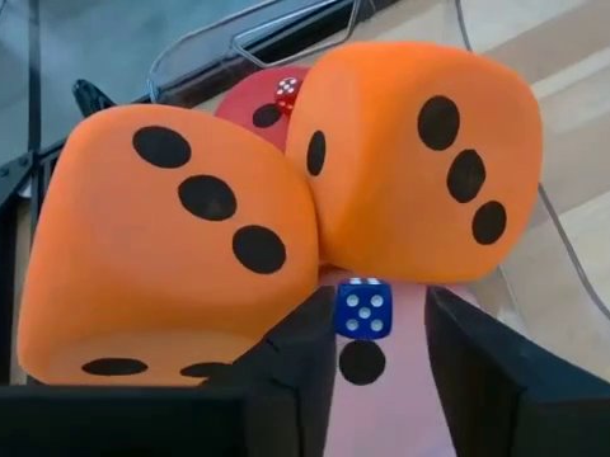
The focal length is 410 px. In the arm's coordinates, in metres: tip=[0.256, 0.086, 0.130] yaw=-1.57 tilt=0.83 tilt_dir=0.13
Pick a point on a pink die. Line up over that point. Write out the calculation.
Pink die: pixel (392, 394)
Going straight down, the gripper lands at: (376, 304)
Gap right in the picture ≈ 0.002 m
Gap up in the picture ≈ -0.018 m
Picture right, in the arm's axes = (cos(yaw), sin(yaw)) = (cos(-1.57), sin(-1.57)) = (0.001, -1.000)
Picture up, in the arm's axes = (-sin(yaw), cos(yaw)) = (1.000, 0.001)
Move = gap right × picture right + gap up × picture up = 0.002 × (0.001, -1.000) + (-0.018) × (1.000, 0.001) = (-0.018, -0.002) m
Goal = tip + move = (0.256, 0.086) + (-0.018, -0.002) = (0.238, 0.084) m
Distance to move = √((-0.018)² + (-0.002)²) = 0.018 m
Lined up to begin with (within 0.02 m)? 0.018 < 0.02, so yes
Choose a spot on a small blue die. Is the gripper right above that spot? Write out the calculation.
Small blue die: pixel (365, 309)
Going straight down, the gripper lands at: (376, 304)
Gap right in the picture ≈ -0.002 m
Gap up in the picture ≈ -0.003 m
Picture right, in the arm's axes = (cos(yaw), sin(yaw)) = (cos(-1.57), sin(-1.57)) = (0.001, -1.000)
Picture up, in the arm's axes = (-sin(yaw), cos(yaw)) = (1.000, 0.001)
Move = gap right × picture right + gap up × picture up = -0.002 × (0.001, -1.000) + (-0.003) × (1.000, 0.001) = (-0.003, 0.002) m
Goal = tip + move = (0.256, 0.086) + (-0.003, 0.002) = (0.253, 0.088) m
Distance to move = √((-0.003)² + 0.002²) = 0.004 m
Lined up (within 0.02 m)? 0.004 < 0.02, so yes
